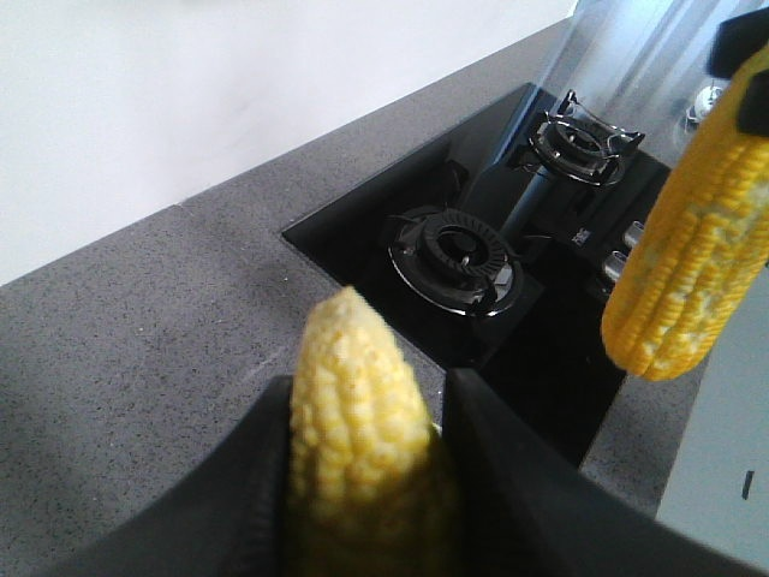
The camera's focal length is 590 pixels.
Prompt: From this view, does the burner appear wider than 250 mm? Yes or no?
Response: No

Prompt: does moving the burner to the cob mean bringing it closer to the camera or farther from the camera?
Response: closer

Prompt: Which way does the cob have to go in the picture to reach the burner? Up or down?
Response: up

